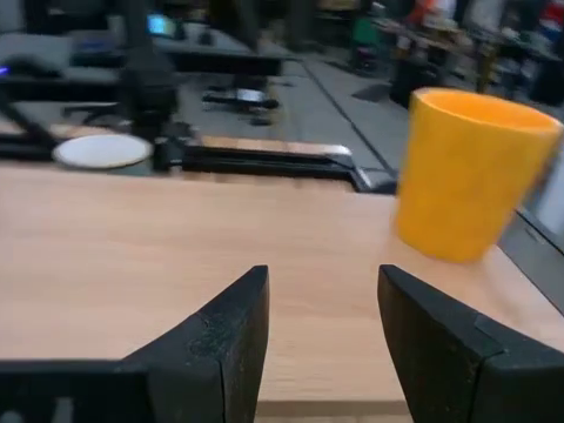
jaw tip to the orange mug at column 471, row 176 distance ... 16.0 cm
